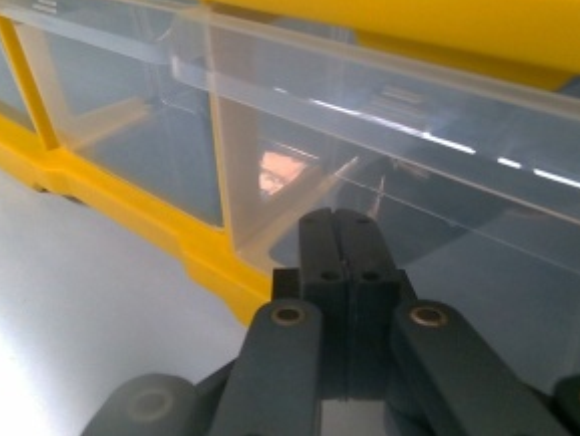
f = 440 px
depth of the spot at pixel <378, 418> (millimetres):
134
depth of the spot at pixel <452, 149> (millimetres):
85
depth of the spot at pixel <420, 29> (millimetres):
76
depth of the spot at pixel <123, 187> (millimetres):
189
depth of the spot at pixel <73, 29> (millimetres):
132
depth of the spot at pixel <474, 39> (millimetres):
72
